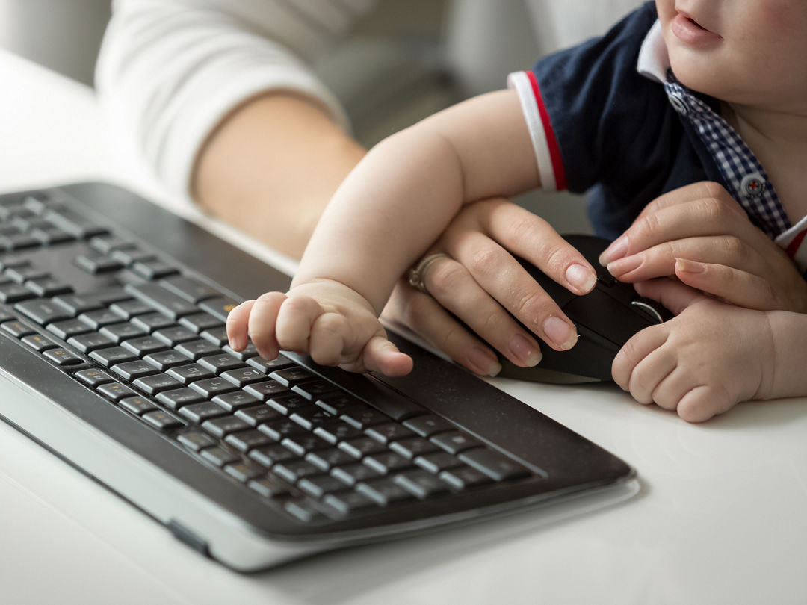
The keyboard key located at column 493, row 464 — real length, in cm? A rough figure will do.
3

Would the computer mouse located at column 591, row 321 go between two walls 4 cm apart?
No

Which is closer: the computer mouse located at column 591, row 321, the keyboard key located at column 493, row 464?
keyboard key

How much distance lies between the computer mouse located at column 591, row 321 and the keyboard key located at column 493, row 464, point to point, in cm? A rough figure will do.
11

